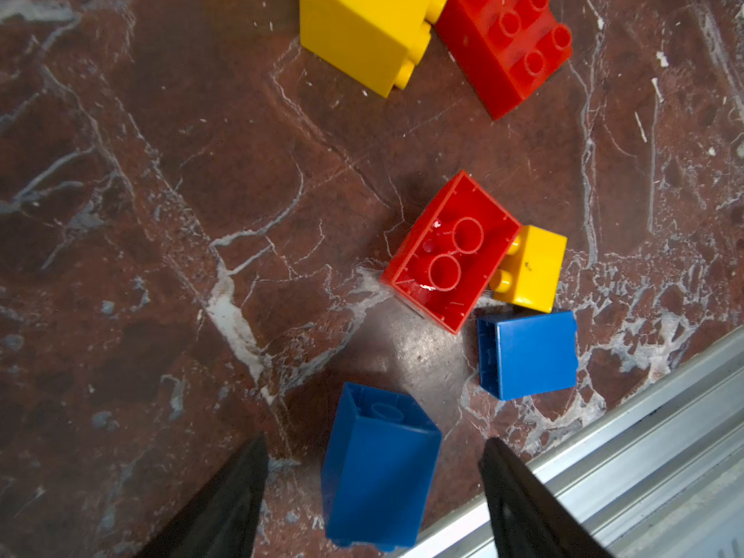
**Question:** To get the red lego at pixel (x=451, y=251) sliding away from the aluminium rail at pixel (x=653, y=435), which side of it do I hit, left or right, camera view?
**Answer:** right

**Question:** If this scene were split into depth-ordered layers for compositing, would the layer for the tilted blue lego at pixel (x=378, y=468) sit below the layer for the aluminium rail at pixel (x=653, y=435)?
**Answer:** no

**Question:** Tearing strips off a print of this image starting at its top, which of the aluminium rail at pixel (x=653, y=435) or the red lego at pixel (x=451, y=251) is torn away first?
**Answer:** the red lego

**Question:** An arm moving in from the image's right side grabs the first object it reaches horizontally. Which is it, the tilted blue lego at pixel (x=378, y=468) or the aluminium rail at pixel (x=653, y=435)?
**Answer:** the aluminium rail

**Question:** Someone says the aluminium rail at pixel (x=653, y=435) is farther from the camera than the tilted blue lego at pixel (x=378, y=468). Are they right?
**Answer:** yes

